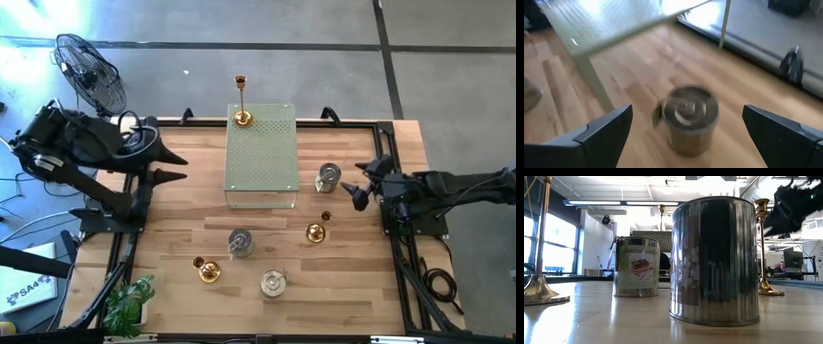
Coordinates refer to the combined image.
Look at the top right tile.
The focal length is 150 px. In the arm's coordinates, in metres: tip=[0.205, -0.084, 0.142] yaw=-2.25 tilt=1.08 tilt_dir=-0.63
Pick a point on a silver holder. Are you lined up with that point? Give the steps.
Silver holder: pixel (687, 118)
Where the gripper would land if lowered vertically: (693, 165)
Error right in the image ≈ -0.004 m
Error up in the image ≈ 0.032 m
Image right, in the arm's axes = (cos(yaw), sin(yaw)) = (cos(-2.25), sin(-2.25)) = (-0.628, -0.778)
Image up, in the arm's axes = (-sin(yaw), cos(yaw)) = (0.778, -0.628)
Move = error right × image right + error up × image up = -0.004 × (-0.628, -0.778) + 0.032 × (0.778, -0.628) = (0.027, -0.017) m
New position = tip + move = (0.205, -0.084) + (0.027, -0.017) = (0.232, -0.101) m
Length of the move = √(0.027² + (-0.017)²) = 0.032 m
Lined up (within 0.02 m)? 0.032 ≥ 0.02, so no
